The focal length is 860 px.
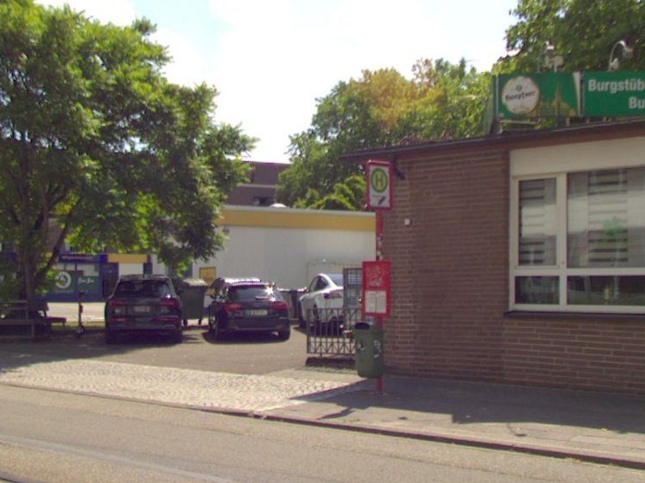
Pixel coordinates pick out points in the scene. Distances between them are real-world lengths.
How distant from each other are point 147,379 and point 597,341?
21.9 ft

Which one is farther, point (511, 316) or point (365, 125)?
point (365, 125)

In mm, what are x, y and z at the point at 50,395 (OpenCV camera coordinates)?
(-3780, 2077, 11499)

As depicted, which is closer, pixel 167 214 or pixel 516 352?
pixel 516 352

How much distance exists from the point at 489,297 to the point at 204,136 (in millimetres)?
13686

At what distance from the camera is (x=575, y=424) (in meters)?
9.11

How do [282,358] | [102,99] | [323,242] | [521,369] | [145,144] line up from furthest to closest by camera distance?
1. [323,242]
2. [145,144]
3. [102,99]
4. [282,358]
5. [521,369]

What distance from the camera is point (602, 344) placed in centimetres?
1152

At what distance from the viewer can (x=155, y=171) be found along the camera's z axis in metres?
20.7

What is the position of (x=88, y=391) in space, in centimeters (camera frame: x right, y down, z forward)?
(-339, 210, 1200)

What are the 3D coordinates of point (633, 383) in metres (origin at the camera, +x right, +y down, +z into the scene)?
(3.89, 1.75, 11.27)

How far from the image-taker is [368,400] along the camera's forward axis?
35.9 ft

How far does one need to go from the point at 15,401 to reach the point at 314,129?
62464mm

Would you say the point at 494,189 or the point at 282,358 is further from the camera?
the point at 282,358

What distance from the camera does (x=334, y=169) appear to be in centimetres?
6861

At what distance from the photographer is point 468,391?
455 inches

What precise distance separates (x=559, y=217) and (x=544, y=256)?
2.14 feet

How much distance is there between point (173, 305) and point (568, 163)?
1054 centimetres

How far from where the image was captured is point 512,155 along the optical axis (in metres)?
12.5

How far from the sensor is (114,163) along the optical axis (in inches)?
803

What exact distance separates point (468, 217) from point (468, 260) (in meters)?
0.60

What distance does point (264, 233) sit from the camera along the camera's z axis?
36.7 m

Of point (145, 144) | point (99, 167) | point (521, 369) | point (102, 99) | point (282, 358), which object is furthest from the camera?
point (145, 144)
